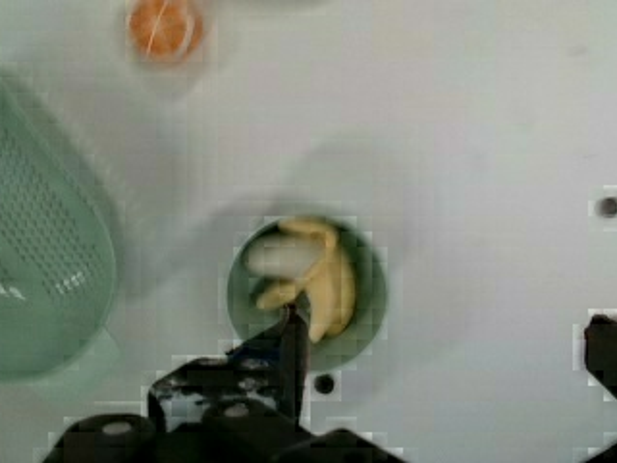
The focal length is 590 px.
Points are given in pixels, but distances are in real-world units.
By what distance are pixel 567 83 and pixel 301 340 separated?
1.391 ft

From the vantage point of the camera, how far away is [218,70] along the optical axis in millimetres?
489

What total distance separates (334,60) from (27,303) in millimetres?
309

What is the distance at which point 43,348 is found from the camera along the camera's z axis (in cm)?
46.4

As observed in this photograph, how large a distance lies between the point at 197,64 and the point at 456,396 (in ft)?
1.102

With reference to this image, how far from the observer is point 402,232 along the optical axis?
0.474 m

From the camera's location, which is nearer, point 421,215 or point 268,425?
point 268,425

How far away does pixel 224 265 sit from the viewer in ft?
1.612

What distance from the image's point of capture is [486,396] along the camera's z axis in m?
0.460

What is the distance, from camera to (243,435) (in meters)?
0.095

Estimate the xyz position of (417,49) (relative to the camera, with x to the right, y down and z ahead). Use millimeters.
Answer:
(90, -150, 486)

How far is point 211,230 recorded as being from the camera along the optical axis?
488 millimetres

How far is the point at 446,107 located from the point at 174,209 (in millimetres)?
237

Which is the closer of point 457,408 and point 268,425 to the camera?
point 268,425

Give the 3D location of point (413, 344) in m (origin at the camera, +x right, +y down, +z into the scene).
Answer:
(0.083, 0.089, 0.468)

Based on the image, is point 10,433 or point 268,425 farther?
point 10,433

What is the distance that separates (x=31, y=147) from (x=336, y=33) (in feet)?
0.849

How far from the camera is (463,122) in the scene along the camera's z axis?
480mm

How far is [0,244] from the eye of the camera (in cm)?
47.1

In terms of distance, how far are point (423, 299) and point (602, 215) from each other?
0.157m

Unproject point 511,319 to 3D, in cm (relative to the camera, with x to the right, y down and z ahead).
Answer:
(16.0, 6.9, 46.4)
